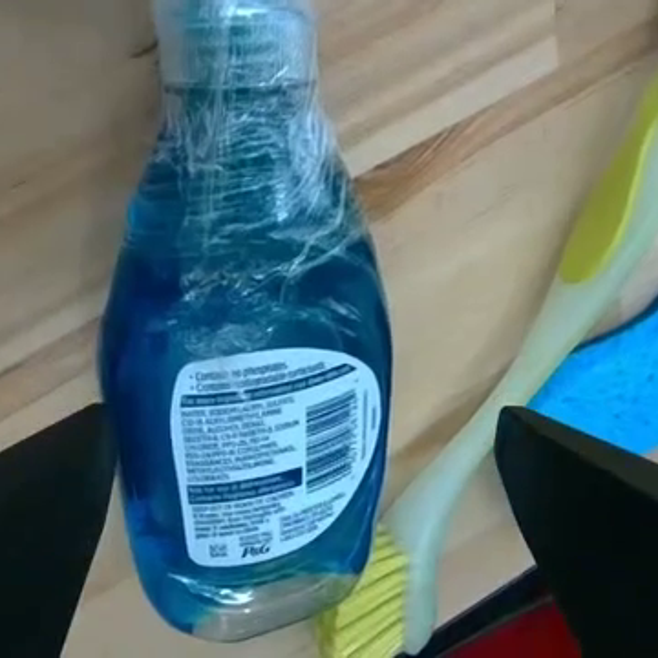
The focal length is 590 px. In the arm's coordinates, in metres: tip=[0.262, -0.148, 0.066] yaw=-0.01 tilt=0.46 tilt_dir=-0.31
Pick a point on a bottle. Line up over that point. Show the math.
Bottle: pixel (245, 395)
Spot straight below the gripper: (269, 380)
Offset right in the picture ~ -0.005 m
Offset up in the picture ~ -0.003 m
Picture right, in the arm's axes = (cos(yaw), sin(yaw)) = (cos(-0.01), sin(-0.01)) = (1.000, -0.010)
Picture up, in the arm's axes = (-sin(yaw), cos(yaw)) = (0.010, 1.000)
Move = offset right * picture right + offset up * picture up = -0.005 * (1.000, -0.010) + (-0.003) * (0.010, 1.000) = (-0.005, -0.003) m
Goal = tip + move = (0.262, -0.148) + (-0.005, -0.003) = (0.257, -0.151) m
Distance to move = sqrt((-0.005)**2 + (-0.003)**2) = 0.006 m
Lined up to begin with (within 0.02 m)? 0.006 < 0.02, so yes
